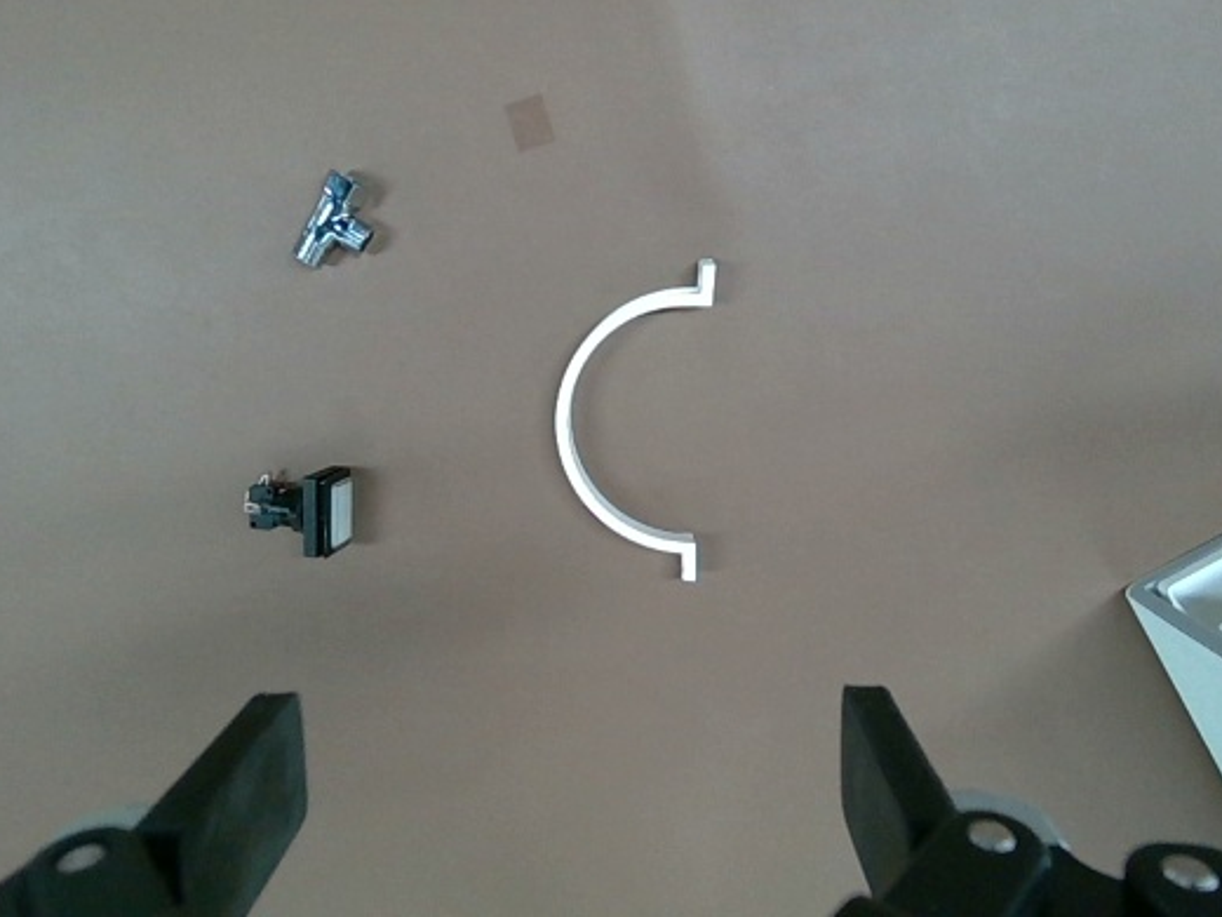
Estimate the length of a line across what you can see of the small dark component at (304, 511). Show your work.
Physical size ≈ 6.7 cm
Edge pixels: (245, 511), (351, 511)
Size in pixels = 351 - 245 = 106 px
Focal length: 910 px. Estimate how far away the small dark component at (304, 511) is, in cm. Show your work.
Depth = focal length · physical size / size in pixels = 910 · 6.7 / 106 = 57.5 cm
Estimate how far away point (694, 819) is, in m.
0.604
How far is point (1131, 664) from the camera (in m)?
0.597
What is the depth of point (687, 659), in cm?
59.3
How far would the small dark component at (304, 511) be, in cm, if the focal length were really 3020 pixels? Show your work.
Depth = focal length · physical size / size in pixels = 3020 · 6.7 / 106 = 190.9 cm
